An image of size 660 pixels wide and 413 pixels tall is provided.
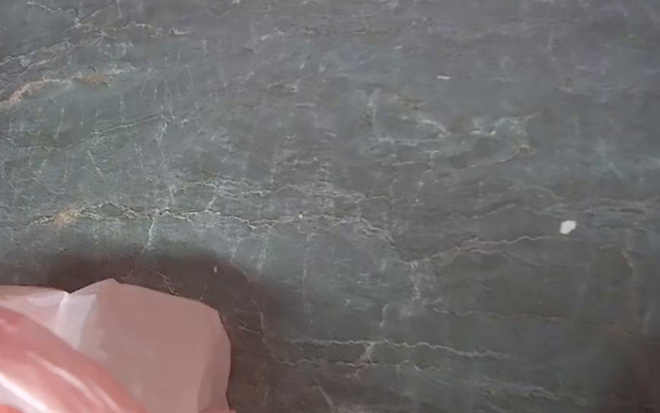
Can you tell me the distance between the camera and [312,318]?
264 mm

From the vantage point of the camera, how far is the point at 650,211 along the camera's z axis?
0.916 ft

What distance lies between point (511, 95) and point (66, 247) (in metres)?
0.26

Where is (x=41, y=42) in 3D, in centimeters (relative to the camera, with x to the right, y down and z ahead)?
(-21.7, -11.7, 36.0)

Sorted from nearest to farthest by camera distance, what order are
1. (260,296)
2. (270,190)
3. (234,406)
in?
(234,406) < (260,296) < (270,190)

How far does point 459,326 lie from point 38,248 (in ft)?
0.79

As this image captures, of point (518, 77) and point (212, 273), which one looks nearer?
point (212, 273)

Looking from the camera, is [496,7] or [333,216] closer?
[333,216]

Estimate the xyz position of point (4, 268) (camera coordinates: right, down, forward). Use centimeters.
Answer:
(-20.4, 3.5, 28.4)

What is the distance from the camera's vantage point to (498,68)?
318 millimetres

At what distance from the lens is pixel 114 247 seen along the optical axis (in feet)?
0.94

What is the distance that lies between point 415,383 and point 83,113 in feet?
0.85

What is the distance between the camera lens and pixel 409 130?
30.6cm

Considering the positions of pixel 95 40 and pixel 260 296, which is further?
pixel 95 40

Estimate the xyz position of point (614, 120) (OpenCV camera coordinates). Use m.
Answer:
(0.132, -0.036, 0.300)

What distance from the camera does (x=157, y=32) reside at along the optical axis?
1.158 ft

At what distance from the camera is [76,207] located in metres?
0.30

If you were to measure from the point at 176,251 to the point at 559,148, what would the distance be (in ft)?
0.66

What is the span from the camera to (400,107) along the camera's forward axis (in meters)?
0.31

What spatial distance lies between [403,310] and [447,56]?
0.14 metres

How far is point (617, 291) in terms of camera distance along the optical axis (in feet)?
0.87

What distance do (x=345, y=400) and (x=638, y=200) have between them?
0.522ft

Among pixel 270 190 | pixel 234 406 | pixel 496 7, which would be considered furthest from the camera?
pixel 496 7
